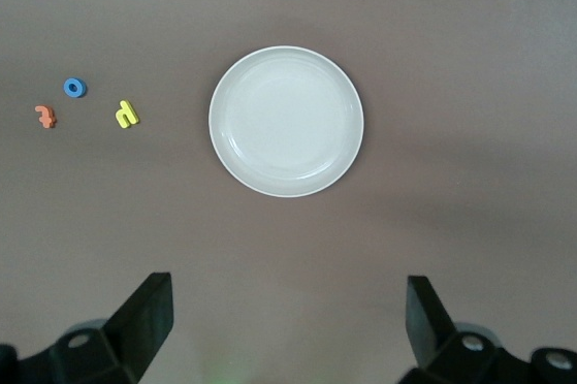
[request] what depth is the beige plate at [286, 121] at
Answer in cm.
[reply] It's 53.3 cm away.
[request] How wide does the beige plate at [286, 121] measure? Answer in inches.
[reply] It measures about 7.9 in.
